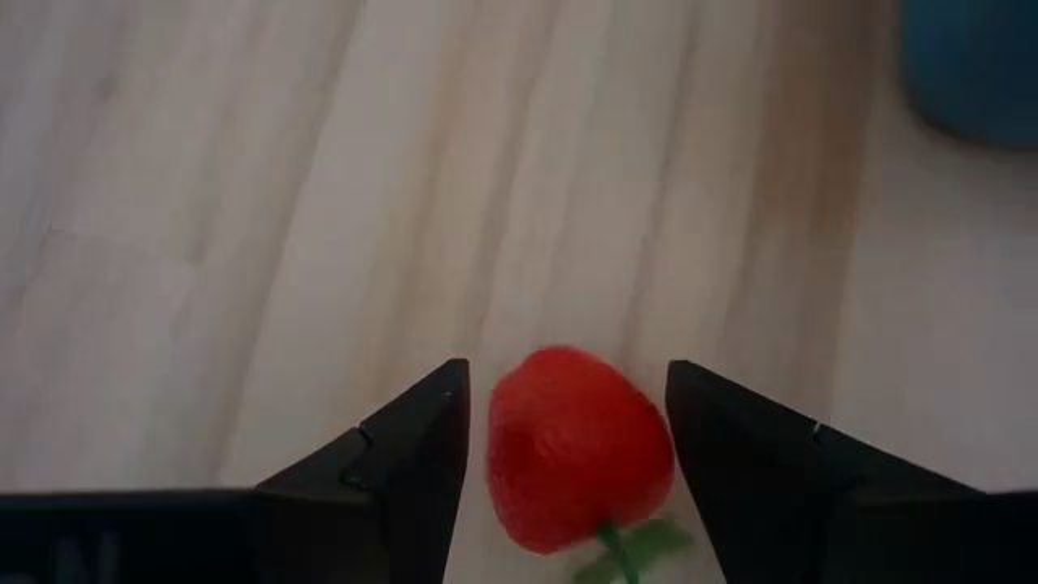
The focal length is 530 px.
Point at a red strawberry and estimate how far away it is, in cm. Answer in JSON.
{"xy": [581, 451], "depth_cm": 10.4}
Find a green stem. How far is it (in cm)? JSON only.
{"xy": [607, 532], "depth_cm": 10.6}
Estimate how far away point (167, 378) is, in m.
0.13
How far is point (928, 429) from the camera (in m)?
0.12
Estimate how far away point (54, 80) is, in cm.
14.8
